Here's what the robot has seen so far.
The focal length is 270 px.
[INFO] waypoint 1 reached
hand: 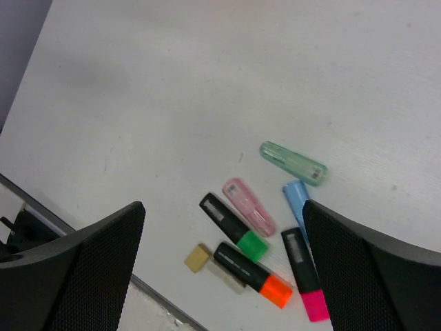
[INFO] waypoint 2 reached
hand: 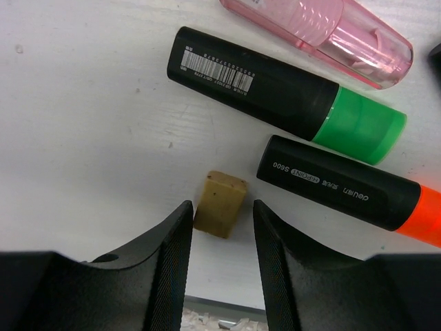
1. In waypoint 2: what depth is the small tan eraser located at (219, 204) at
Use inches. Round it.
5 in
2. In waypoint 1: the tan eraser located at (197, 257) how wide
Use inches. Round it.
1 in
